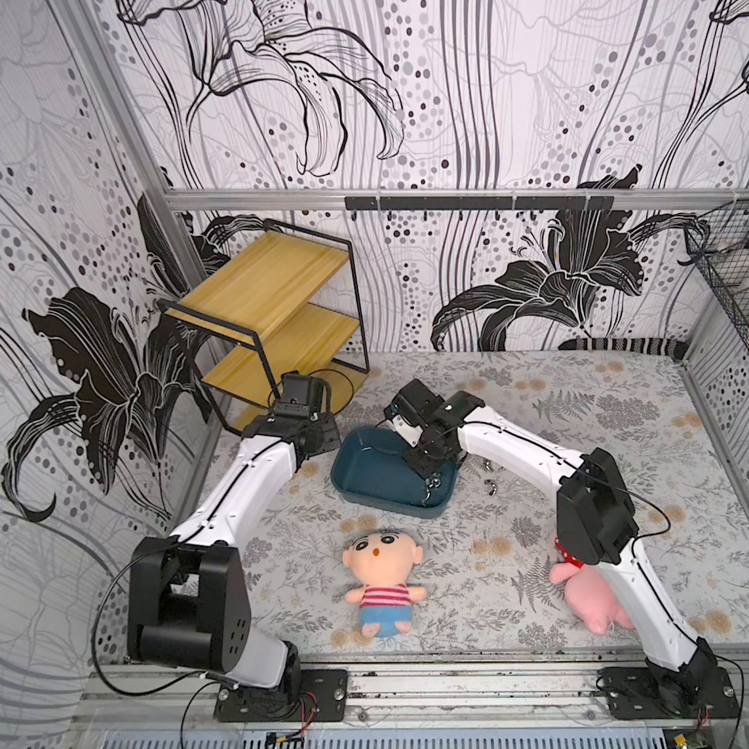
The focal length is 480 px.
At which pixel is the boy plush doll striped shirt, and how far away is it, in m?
(383, 561), 0.816 m
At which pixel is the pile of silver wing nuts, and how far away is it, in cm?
(432, 483), 98.7 cm
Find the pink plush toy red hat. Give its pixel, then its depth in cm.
(590, 592), 78.1 cm
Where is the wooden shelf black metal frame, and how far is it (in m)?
(268, 311), 0.827 m
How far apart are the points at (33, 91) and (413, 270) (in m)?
0.68
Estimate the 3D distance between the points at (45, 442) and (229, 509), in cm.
39.2
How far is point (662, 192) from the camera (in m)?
0.95
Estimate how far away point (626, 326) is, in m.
1.22
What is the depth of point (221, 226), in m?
0.99
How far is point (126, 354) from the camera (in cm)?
85.4
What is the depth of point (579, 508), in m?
0.57
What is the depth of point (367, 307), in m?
1.16
